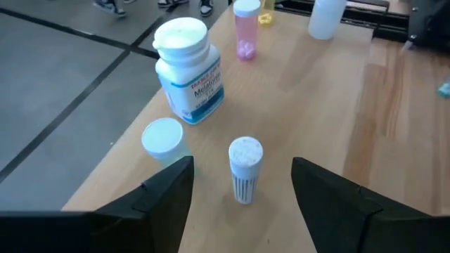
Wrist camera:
| the pink bottle vs the white cap @ (162, 139) farther | The pink bottle. |
| estimated width of the white cap @ (162, 139) | 2.6 cm. |
